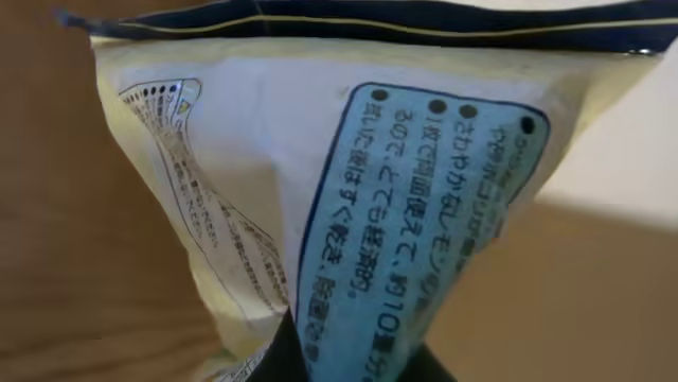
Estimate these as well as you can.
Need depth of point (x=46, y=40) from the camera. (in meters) Depth: 0.176 meters.
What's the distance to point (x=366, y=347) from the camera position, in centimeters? 6.3 centimeters or so.
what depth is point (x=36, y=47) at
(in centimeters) 17.4 centimeters or so.
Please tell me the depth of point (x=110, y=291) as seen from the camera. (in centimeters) Maybe 22.8 centimeters.
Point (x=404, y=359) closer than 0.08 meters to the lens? Yes.
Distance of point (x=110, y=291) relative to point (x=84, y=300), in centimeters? My estimate is 1.5 centimeters.
